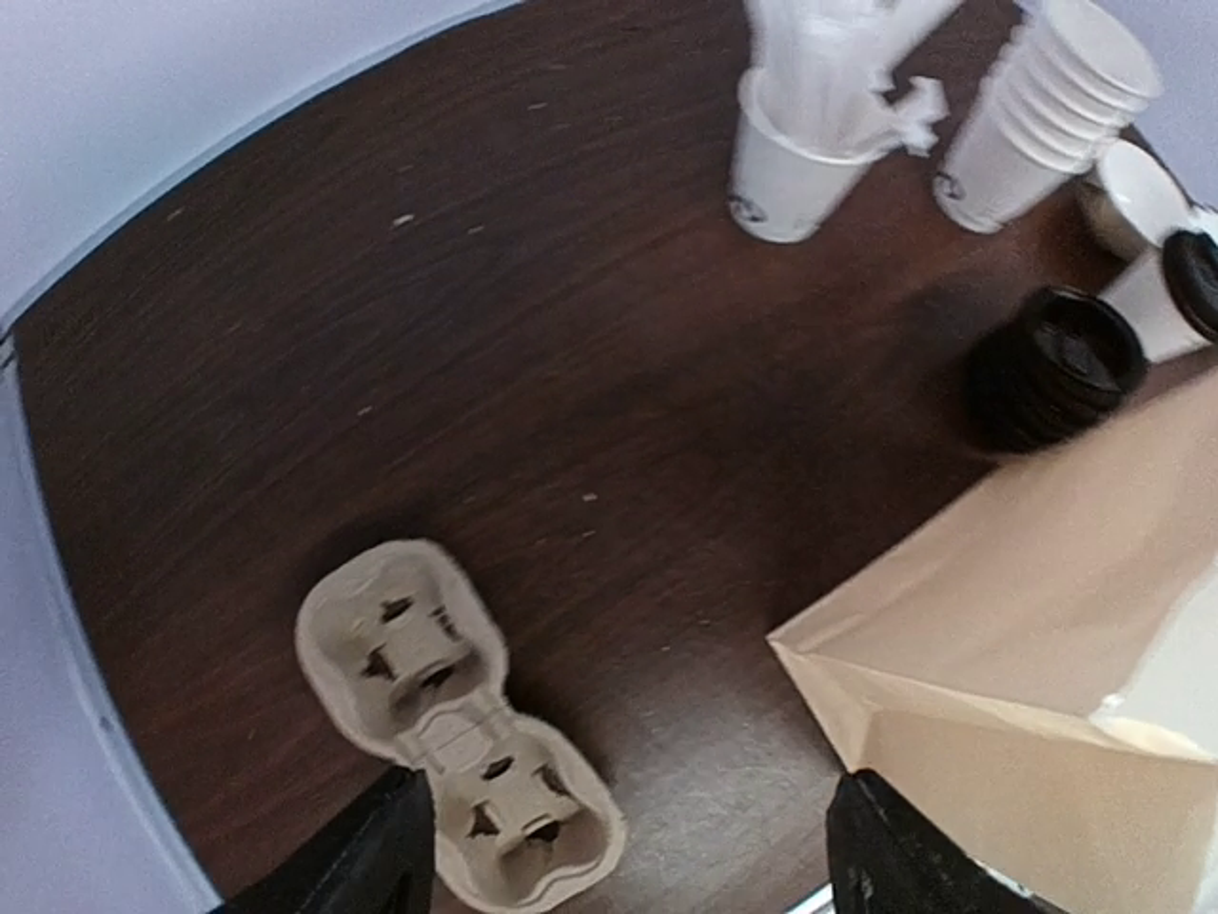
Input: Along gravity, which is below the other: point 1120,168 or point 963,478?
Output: point 963,478
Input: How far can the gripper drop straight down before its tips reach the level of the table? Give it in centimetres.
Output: ~27.1cm
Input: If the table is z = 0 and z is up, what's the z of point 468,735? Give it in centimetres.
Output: ~4.3cm
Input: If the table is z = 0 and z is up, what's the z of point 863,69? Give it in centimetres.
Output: ~18.7cm
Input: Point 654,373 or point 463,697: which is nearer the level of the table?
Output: point 654,373
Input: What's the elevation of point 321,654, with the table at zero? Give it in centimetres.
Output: ~4.2cm
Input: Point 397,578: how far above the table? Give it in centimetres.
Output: ~2.9cm
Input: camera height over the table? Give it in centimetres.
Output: ~37.2cm
